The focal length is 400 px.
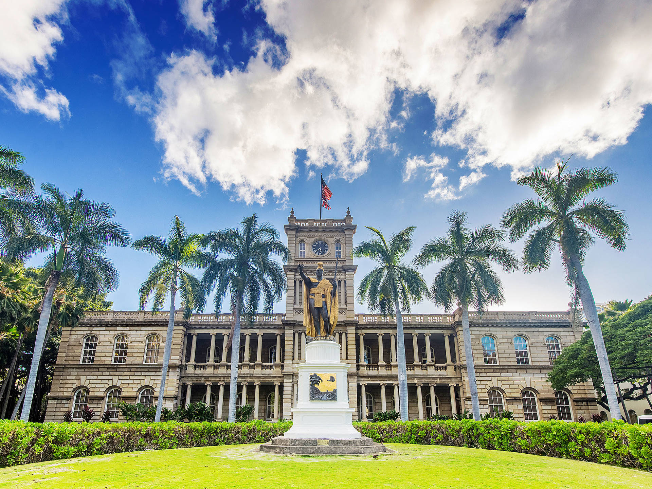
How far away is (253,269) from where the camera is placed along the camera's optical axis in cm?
2486

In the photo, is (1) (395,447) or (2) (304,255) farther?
(2) (304,255)

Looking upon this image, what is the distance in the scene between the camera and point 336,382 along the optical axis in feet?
40.1

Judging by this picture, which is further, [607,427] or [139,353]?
[139,353]

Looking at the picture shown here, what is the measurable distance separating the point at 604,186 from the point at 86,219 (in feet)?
81.4

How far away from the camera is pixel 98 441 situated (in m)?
11.6

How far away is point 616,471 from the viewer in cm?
834

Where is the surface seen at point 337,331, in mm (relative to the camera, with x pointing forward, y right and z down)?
(31562, 915, 6801)

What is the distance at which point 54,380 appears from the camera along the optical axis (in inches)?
1209

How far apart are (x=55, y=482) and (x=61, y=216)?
16.2 m

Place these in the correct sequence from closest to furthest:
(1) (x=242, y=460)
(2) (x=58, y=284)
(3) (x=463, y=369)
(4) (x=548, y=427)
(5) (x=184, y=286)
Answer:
1. (1) (x=242, y=460)
2. (4) (x=548, y=427)
3. (2) (x=58, y=284)
4. (5) (x=184, y=286)
5. (3) (x=463, y=369)

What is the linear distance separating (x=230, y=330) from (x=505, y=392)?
21328mm

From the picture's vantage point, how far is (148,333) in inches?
1260

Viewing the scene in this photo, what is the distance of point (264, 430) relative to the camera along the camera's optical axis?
51.6ft

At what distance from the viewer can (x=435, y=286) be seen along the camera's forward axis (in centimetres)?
2294

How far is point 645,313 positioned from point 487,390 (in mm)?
11962

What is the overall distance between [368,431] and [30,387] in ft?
49.5

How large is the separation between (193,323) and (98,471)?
25.8 m

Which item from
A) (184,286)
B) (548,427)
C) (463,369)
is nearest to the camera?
(548,427)

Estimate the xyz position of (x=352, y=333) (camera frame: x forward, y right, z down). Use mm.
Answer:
(31312, 2065, 6931)

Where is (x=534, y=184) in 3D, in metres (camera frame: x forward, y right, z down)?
(19.30, 9.96, -2.84)

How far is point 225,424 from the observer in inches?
616

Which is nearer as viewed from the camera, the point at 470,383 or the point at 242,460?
the point at 242,460
